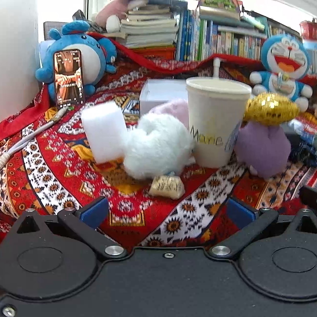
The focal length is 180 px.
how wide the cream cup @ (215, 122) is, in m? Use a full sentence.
The real-world width of the cream cup @ (215, 122) is close to 0.059 metres.
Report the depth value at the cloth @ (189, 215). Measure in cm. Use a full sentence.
The distance between the lens and the cloth @ (189, 215) is 15.5 centimetres.
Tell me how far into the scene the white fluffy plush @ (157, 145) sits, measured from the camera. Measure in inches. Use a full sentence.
In camera coordinates, the white fluffy plush @ (157, 145) has a depth of 7.2 inches.
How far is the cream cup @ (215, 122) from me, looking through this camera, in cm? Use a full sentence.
The cream cup @ (215, 122) has a depth from the camera of 18.1 centimetres.
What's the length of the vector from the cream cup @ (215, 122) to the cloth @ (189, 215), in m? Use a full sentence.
Between the cream cup @ (215, 122) and the cloth @ (189, 215), the distance is 0.095 metres.
